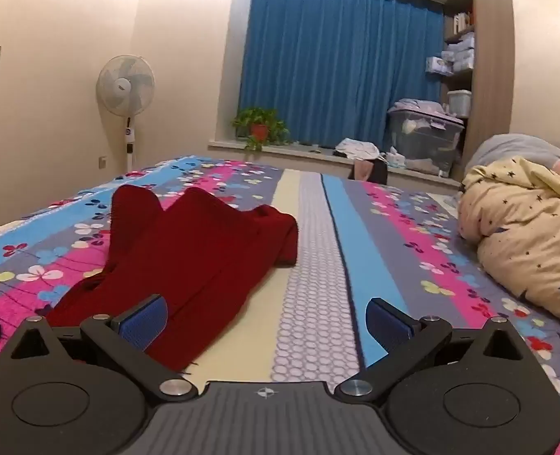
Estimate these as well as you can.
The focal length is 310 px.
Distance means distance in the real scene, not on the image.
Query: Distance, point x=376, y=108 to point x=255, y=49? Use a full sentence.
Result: The segment joining point x=376, y=108 and point x=255, y=49 has a length of 1.21 meters.
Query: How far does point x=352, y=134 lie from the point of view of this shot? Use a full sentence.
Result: In this image, the depth of point x=352, y=134 is roughly 2.59 meters.
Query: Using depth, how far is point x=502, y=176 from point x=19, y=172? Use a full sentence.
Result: The real-world distance between point x=502, y=176 and point x=19, y=172 is approximately 2.09 meters.
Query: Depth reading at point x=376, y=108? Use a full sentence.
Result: The camera's distance to point x=376, y=108 comes out to 2.50 meters.
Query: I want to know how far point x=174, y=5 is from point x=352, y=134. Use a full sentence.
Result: Point x=352, y=134 lies at a distance from point x=174, y=5 of about 1.85 meters.
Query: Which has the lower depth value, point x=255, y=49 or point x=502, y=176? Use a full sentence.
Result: Comparing point x=255, y=49 and point x=502, y=176, the smaller distance from the camera belongs to point x=502, y=176.
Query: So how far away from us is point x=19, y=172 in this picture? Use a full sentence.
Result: The depth at point x=19, y=172 is 1.19 meters.
